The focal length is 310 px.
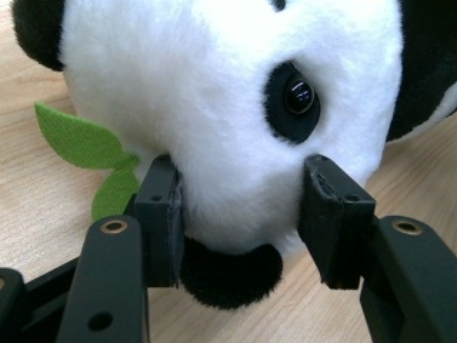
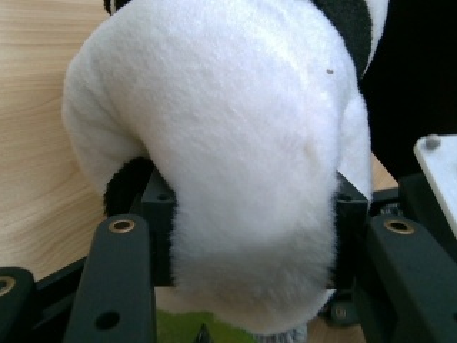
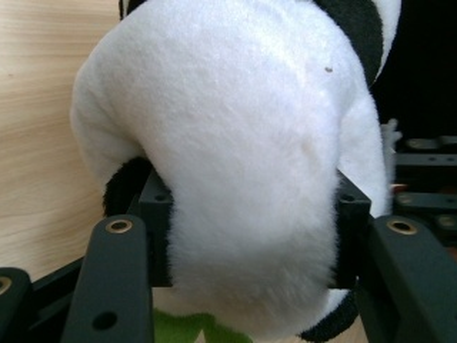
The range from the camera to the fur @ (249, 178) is 8 centimetres.
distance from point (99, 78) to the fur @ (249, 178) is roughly 5 centimetres
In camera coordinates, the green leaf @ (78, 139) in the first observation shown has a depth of 11 centimetres.
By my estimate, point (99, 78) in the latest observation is 9 centimetres from the camera.
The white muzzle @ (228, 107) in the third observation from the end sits 9 centimetres from the camera.
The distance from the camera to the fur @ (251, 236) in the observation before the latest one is 8 centimetres.
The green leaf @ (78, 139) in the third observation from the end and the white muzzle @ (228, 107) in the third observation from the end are 6 centimetres apart.
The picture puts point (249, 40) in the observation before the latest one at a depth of 8 centimetres.
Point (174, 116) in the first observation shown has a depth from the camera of 9 centimetres.
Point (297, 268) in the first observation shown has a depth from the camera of 17 centimetres.
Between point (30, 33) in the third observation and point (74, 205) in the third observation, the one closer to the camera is point (74, 205) in the third observation.
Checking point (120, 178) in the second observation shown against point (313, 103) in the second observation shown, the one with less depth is point (313, 103) in the second observation shown.
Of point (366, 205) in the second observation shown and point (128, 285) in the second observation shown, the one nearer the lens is point (128, 285) in the second observation shown.
